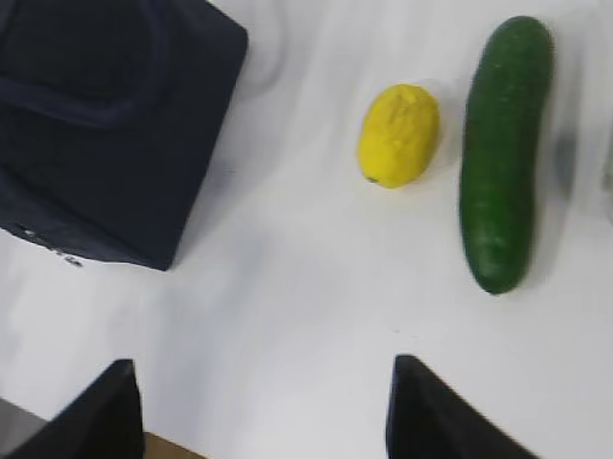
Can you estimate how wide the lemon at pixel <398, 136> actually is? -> roughly 5cm
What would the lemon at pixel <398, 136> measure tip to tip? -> roughly 7cm
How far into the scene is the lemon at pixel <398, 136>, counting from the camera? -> roughly 38cm
